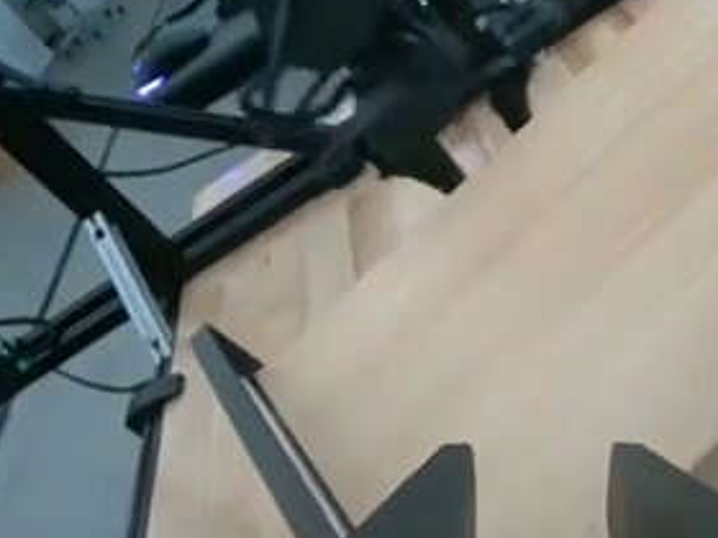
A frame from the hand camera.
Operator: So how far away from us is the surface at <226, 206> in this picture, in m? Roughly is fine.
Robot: about 0.88 m
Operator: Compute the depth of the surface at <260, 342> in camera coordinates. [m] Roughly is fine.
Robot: about 0.69 m
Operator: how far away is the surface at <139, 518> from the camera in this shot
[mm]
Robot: about 621 mm
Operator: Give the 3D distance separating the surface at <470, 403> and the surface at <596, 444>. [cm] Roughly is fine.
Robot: about 5 cm
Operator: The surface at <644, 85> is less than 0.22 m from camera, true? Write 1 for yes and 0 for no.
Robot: 0
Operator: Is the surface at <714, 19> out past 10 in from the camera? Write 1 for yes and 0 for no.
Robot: 1
